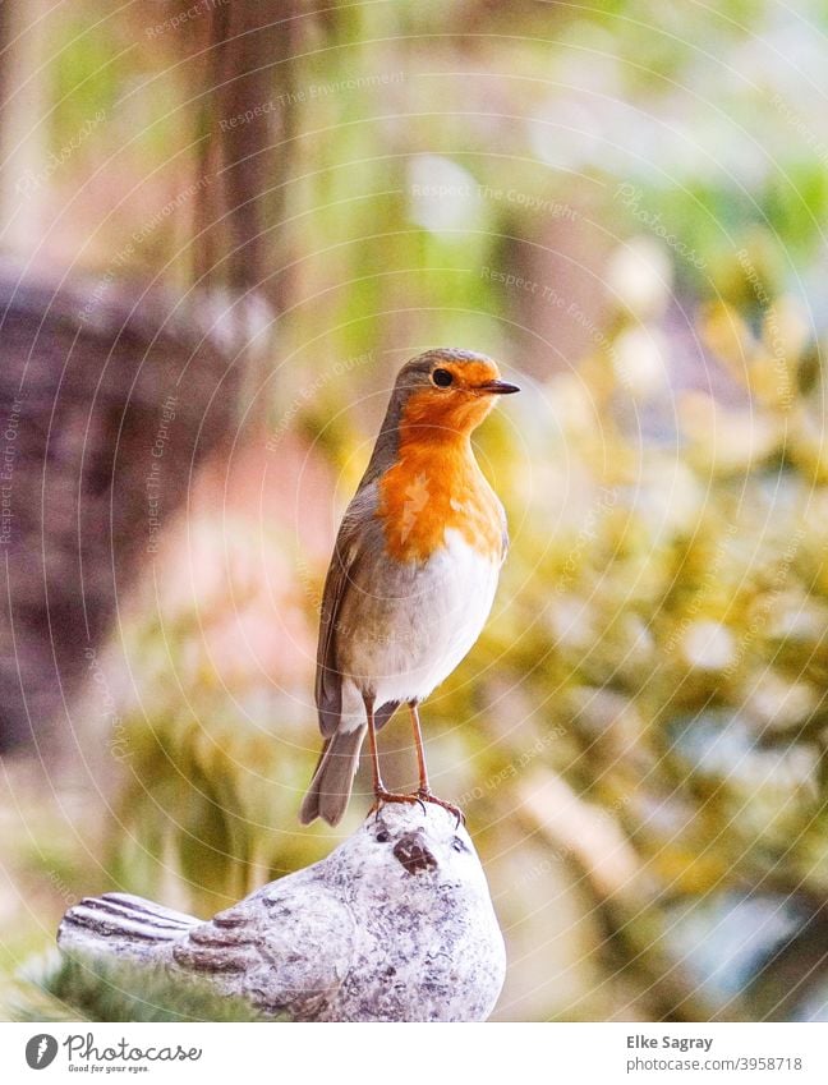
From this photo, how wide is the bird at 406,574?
4.5 centimeters
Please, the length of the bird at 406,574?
13.5 centimeters
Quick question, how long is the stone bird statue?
11.7 centimeters
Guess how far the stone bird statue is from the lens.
44.5 centimeters
